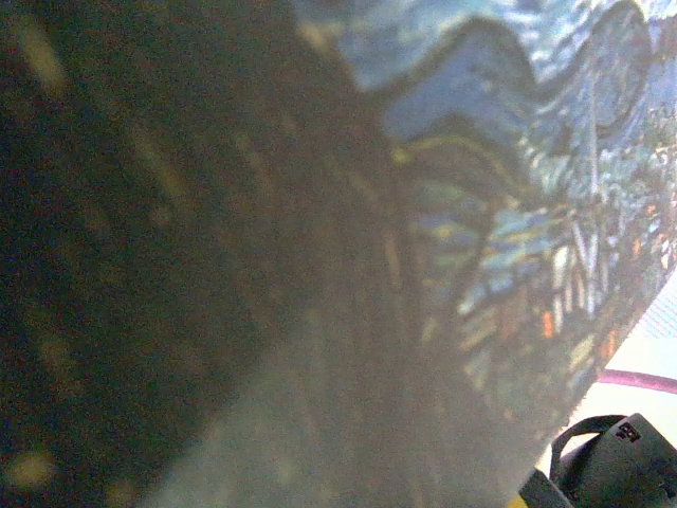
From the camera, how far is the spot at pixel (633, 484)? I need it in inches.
7.6 in
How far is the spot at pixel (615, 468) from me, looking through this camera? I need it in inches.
7.9 in
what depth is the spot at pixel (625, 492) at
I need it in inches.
7.6 in
